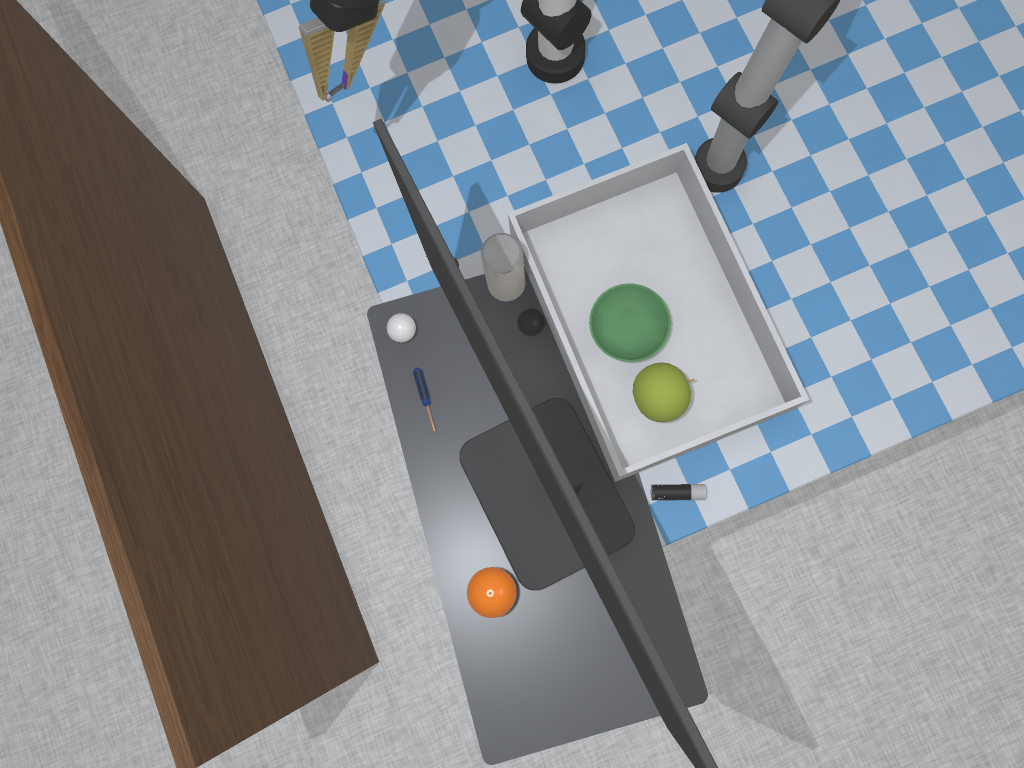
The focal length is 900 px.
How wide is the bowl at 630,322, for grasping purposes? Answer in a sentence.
The true width of the bowl at 630,322 is 0.11 metres.

